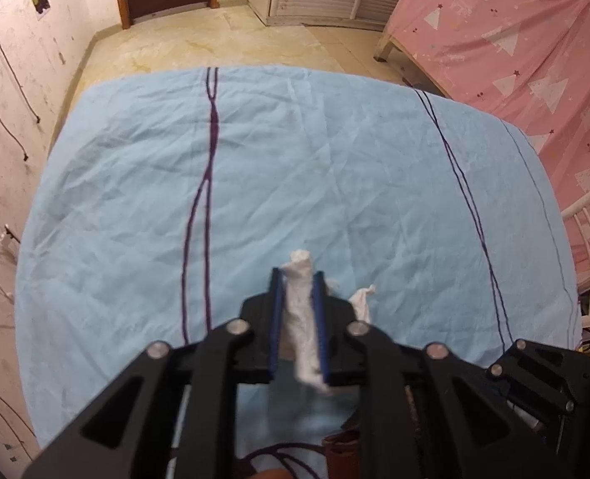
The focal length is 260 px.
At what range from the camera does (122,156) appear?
0.139 metres

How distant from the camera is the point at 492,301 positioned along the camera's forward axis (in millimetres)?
151

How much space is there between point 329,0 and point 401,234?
222.3cm

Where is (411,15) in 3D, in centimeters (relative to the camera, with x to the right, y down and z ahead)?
(73.8, -138.7, 102.3)

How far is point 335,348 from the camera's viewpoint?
0.254 ft

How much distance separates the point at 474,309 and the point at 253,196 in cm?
17.0

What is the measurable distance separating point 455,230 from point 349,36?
2.186 metres

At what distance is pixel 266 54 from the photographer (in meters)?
1.322

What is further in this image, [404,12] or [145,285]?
[404,12]

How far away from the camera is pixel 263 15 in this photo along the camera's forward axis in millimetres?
1425

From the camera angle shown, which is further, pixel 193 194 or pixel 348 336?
pixel 193 194

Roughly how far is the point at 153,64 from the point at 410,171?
175.6 cm

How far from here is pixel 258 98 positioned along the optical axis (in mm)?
174

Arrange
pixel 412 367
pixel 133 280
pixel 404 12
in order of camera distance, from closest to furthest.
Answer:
pixel 412 367 → pixel 133 280 → pixel 404 12

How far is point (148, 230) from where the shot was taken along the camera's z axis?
12.9 centimetres

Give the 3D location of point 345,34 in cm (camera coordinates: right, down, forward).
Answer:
(41.8, -166.7, 158.7)

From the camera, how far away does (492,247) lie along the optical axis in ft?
0.553

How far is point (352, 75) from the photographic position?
203 millimetres

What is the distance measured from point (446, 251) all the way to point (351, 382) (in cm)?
12.8

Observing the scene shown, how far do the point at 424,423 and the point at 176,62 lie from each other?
1.798m

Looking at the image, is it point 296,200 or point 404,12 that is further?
point 404,12

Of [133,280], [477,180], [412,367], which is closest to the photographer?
[412,367]

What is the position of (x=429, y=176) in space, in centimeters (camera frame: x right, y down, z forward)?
(10.5, -4.8, 17.8)
